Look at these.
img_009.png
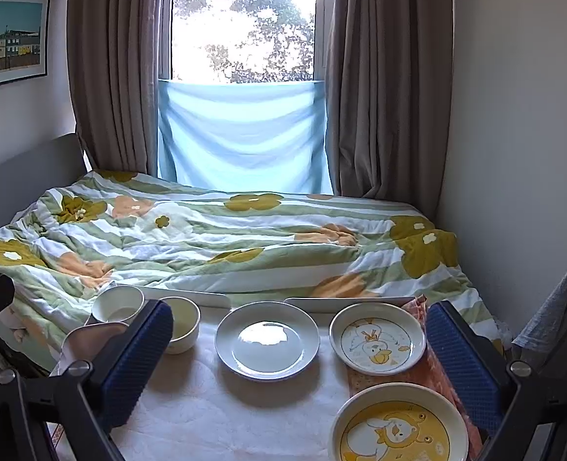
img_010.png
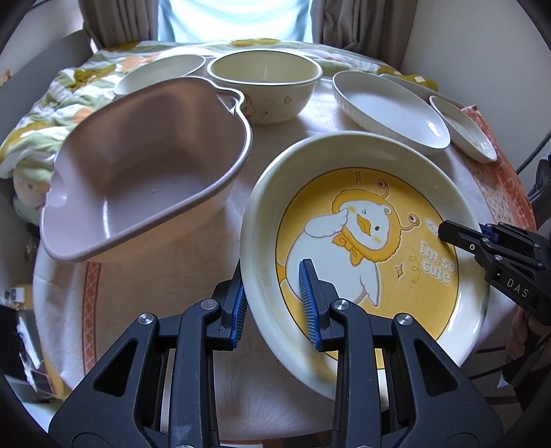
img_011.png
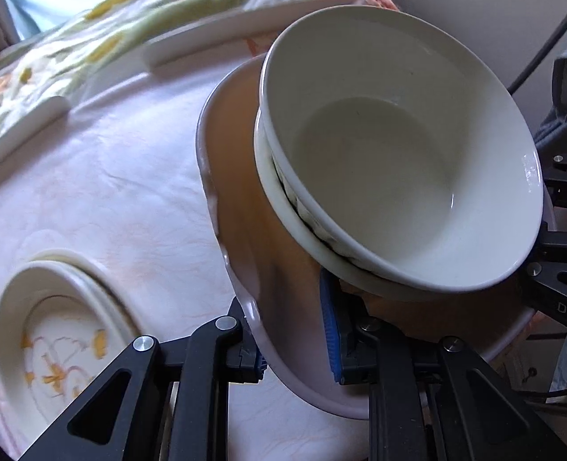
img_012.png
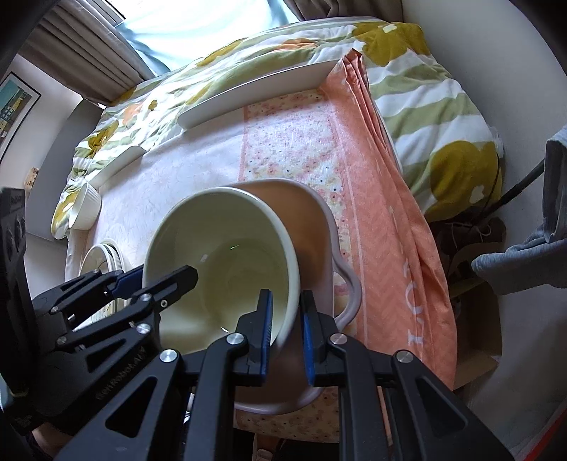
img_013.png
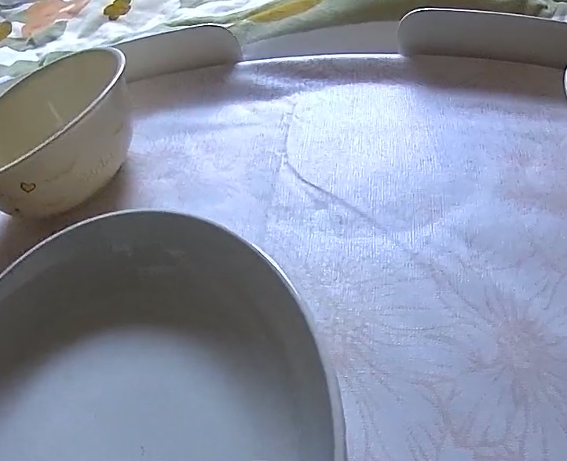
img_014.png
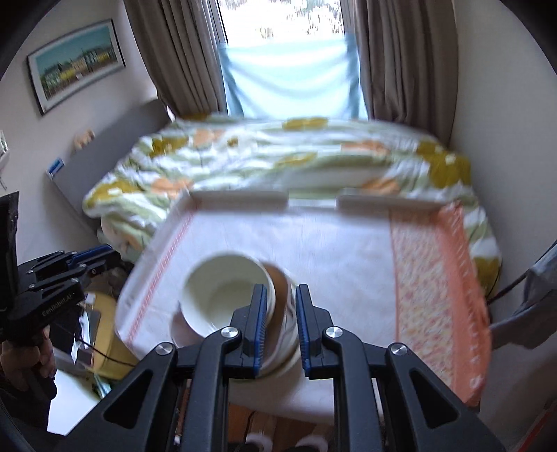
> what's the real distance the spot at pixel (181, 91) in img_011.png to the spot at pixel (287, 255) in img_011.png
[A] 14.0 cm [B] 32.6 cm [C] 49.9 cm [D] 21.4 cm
D
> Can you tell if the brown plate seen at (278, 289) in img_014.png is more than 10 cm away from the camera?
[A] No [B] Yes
B
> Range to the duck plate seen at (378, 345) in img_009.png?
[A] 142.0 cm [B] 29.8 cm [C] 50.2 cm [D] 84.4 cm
C
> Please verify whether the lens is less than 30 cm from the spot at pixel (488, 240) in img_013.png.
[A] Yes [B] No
A
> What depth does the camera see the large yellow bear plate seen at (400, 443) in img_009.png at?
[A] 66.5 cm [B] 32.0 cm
B
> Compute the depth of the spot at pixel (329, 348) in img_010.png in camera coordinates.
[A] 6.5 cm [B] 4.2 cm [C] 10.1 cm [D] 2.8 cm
A
